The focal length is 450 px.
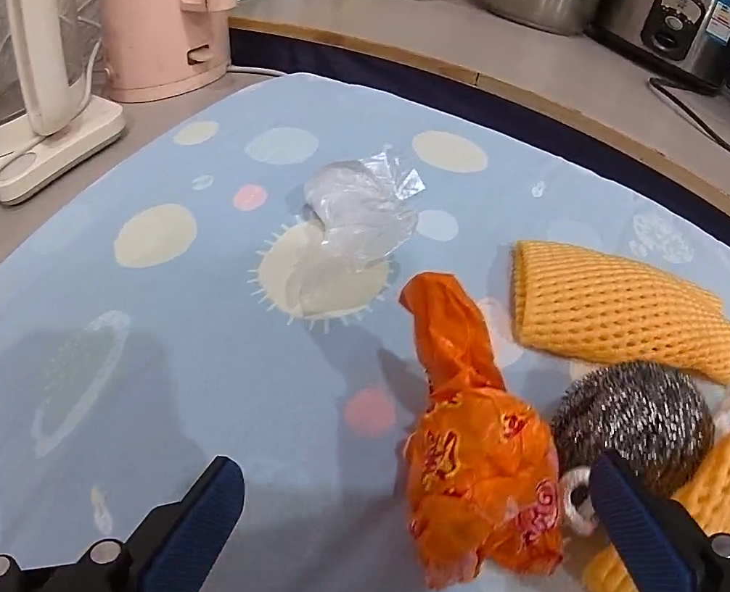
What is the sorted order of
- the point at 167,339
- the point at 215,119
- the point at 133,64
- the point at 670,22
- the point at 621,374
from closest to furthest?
1. the point at 621,374
2. the point at 167,339
3. the point at 215,119
4. the point at 133,64
5. the point at 670,22

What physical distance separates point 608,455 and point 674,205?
0.31m

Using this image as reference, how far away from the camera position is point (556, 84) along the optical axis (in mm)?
355

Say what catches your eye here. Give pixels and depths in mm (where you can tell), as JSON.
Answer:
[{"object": "orange plastic bag", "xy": [474, 459], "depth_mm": 112}, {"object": "steel scourer", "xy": [633, 419], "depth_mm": 118}, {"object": "clear plastic bag", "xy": [357, 215]}]

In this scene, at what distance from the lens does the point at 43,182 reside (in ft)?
0.94

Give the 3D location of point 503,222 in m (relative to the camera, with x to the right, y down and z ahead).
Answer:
(0.079, -0.043, 0.246)

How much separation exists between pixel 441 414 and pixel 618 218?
0.22 meters

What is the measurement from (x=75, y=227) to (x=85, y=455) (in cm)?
14.3

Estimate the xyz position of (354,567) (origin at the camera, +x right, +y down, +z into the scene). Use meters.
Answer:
(-0.005, 0.088, 0.127)

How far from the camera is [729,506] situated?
0.09 meters

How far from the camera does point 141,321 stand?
0.18 meters

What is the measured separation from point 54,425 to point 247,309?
102mm

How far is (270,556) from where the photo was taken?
5.00 inches

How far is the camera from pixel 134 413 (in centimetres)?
15.6

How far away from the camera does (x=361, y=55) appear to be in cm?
39.2

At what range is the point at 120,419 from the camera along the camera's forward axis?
0.15 m

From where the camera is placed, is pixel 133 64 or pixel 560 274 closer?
pixel 560 274

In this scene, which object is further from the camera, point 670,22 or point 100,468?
point 670,22
